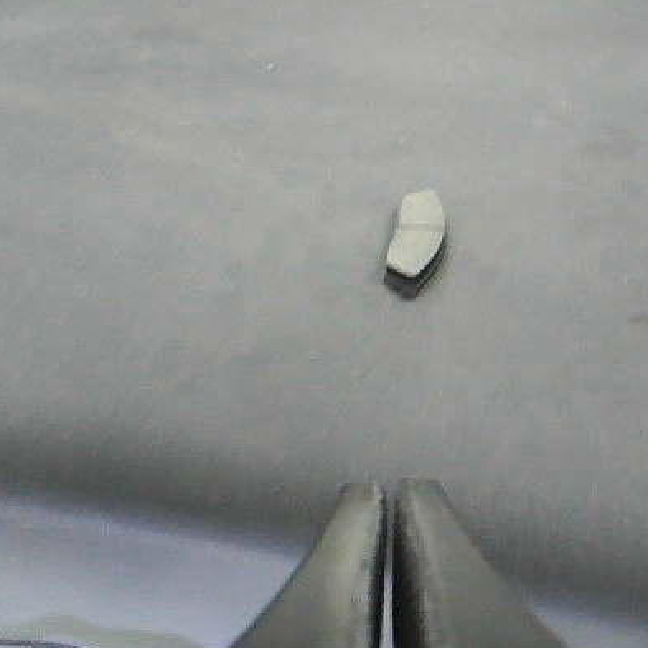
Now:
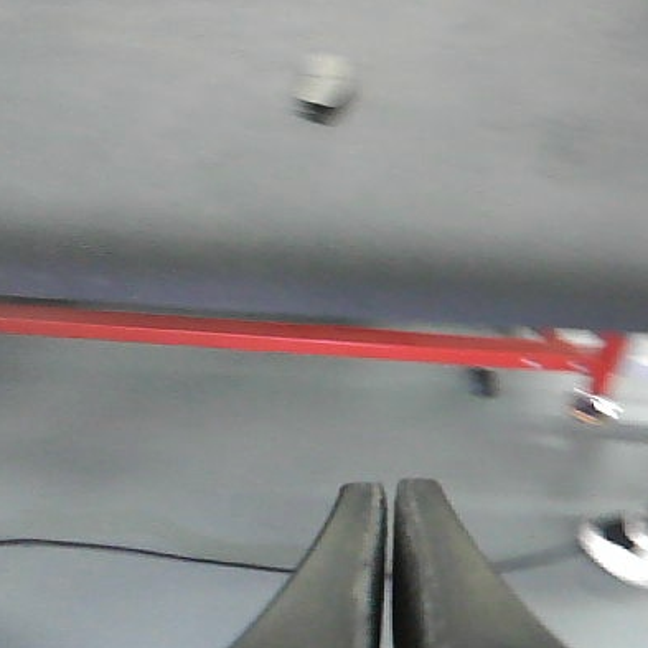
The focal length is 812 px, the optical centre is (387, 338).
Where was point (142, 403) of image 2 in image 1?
hidden
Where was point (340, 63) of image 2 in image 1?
[431, 204]
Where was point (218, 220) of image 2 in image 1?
[246, 451]
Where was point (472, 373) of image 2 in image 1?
hidden
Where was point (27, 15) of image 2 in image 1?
[66, 111]
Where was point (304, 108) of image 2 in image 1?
[381, 271]
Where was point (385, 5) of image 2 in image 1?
[499, 114]
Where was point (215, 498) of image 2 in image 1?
hidden
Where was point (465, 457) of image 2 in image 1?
hidden
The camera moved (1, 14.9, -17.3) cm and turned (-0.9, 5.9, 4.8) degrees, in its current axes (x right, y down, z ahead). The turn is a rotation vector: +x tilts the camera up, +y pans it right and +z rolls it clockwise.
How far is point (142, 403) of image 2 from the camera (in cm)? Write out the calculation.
Same point in image 1: hidden, so can't triangulate
Depth by eye: about 159.8 cm
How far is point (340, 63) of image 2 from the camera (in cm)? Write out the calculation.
Same point in image 1: (431, 204)
Lens distortion: small
With the camera's turn undone = (431, 204) rotated by (0.9, -5.9, -4.8) degrees = (335, 191)
Disparity in y = 191 - 63 = 128 px
Pixels from centre = 191 - 338 = -147 px
Depth = (focal length * move down - pixels from centre * move ahead) / disparity = (812 * 14.9 - (-147) * (-17.3)) / 128 = (12098.8 - 2543.1) / 128 = 9555.7 / 128 = 74.7 cm
